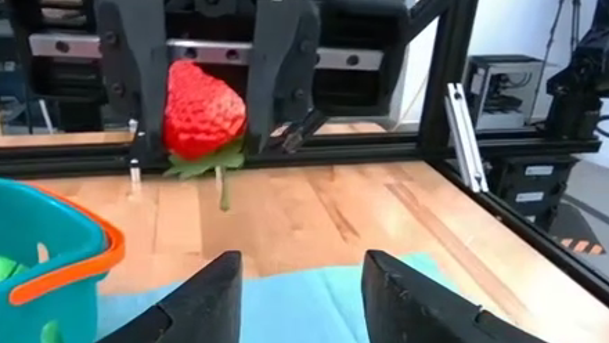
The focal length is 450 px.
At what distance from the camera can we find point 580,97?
698mm

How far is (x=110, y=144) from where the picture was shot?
61.1cm

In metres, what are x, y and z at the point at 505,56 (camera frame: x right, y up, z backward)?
(1.402, 0.807, -3.310)

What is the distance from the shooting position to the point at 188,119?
15.5 centimetres

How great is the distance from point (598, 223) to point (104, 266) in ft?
8.169

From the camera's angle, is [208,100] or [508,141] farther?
[508,141]

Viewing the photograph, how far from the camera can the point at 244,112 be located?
0.163 metres

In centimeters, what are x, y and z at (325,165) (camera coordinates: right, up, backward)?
(2.8, 0.8, -62.6)

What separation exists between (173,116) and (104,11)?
0.076 metres

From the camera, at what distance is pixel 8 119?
2.104 metres

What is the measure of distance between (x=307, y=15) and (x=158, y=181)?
394mm

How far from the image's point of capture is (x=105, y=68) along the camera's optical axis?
20.8cm

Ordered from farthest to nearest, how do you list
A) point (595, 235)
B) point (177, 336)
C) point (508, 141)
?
point (595, 235)
point (508, 141)
point (177, 336)

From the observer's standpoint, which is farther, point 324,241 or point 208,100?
point 324,241

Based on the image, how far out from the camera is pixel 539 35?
10.972ft

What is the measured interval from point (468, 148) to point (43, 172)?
1.771 feet

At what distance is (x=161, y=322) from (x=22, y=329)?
0.669 ft

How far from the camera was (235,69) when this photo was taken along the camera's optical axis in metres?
0.231

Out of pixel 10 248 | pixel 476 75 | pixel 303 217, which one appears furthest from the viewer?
pixel 476 75

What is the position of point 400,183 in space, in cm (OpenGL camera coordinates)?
(12.1, -1.6, -58.5)

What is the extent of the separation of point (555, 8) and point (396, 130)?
10.556ft

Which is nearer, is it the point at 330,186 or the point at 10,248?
the point at 10,248

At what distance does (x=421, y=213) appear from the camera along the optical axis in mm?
512
